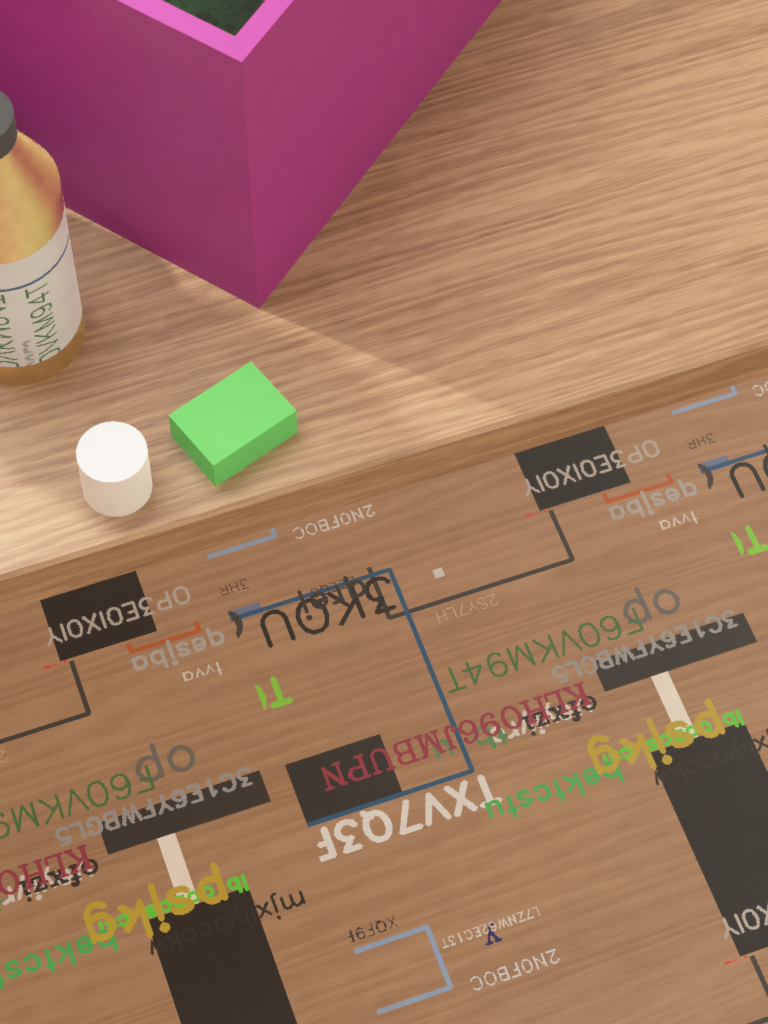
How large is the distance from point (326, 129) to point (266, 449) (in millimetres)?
142

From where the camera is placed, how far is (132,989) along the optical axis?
184.0cm

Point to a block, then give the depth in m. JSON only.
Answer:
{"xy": [233, 423], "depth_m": 1.130}

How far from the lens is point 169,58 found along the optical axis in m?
1.06

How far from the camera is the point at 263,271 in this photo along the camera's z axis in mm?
1164

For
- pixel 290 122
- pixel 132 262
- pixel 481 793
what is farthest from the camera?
pixel 481 793

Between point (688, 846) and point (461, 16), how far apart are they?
832 mm

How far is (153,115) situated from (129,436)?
5.29 inches

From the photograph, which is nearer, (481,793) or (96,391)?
(96,391)

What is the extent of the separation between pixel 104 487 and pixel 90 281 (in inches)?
4.93

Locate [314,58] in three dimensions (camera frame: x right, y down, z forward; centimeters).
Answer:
(-2.9, -18.8, 109.8)

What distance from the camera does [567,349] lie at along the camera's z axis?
3.839ft

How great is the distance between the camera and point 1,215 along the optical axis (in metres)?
1.06

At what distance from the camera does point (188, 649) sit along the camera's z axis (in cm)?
197.2

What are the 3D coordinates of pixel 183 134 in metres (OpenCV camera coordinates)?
(-0.083, -0.157, 1.101)

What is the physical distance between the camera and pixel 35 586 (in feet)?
3.70

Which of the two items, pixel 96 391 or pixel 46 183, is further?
pixel 96 391

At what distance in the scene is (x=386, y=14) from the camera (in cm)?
114.6
